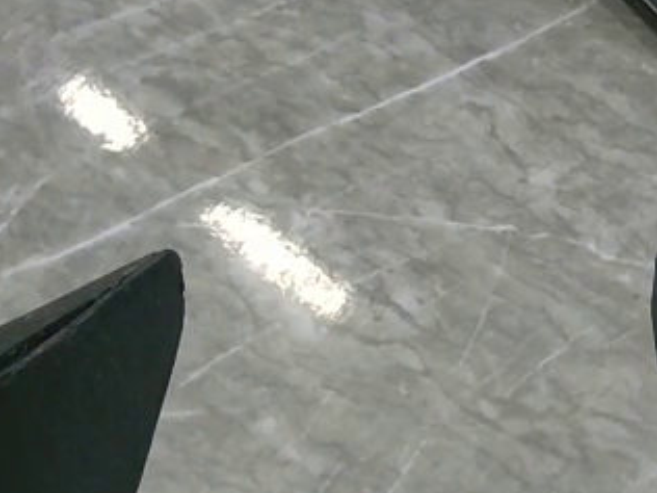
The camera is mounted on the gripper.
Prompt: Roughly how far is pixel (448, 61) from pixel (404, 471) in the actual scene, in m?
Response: 0.193

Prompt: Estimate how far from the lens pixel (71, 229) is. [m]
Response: 0.382

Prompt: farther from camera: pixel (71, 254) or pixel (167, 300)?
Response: pixel (71, 254)

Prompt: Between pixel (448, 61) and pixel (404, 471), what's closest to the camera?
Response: pixel (404, 471)

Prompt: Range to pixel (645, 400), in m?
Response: 0.339

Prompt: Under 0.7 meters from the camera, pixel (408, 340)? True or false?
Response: True.

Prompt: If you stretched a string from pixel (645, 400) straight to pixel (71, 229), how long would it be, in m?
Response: 0.262

